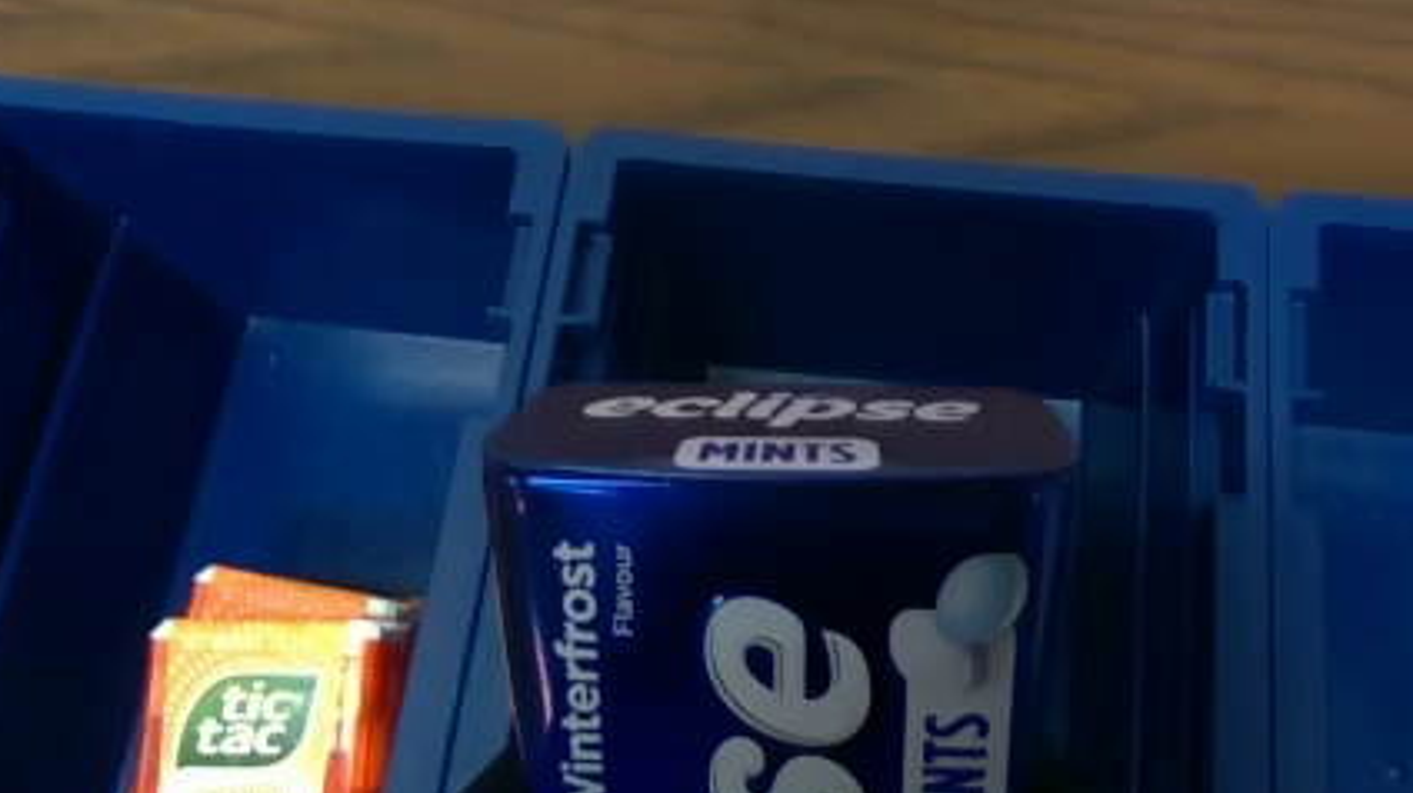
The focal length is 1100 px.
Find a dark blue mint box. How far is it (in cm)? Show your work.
Position in the image: (778, 684)
Edges: (514, 691), (1031, 691)
Apparent size = 1031 - 514 = 517 px
True size ~ 3.3 cm
Depth = focal length * true size / apparent size = 1100 * 3.3 / 517 = 7.0 cm
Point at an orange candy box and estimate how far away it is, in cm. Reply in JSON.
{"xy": [264, 768], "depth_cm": 16.7}
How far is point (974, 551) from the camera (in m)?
0.064
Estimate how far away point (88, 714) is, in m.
0.193
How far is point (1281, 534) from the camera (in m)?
0.140
